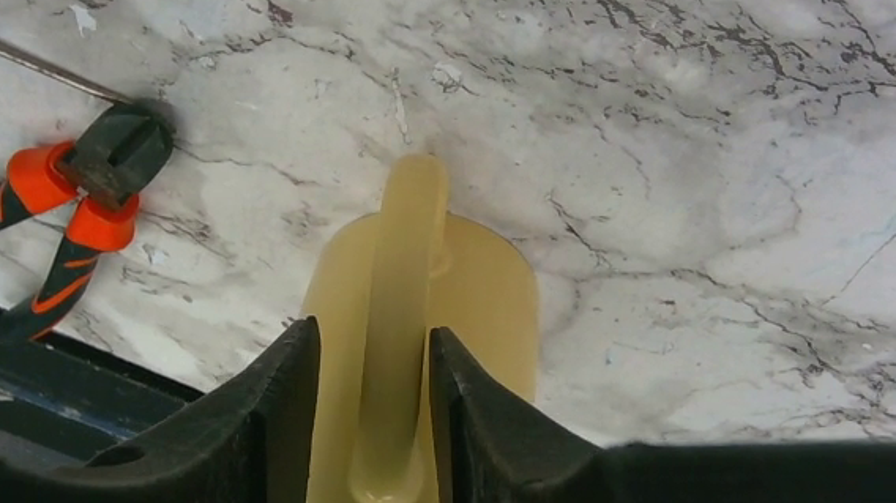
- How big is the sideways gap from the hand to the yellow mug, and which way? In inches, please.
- Right: 0.3 inches.
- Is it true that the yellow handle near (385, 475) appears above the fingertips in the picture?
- No.
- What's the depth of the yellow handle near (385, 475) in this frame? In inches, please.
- Roughly 5.4 inches.
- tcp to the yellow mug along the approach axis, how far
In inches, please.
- Roughly 0.4 inches.
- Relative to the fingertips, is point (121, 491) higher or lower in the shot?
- Lower.
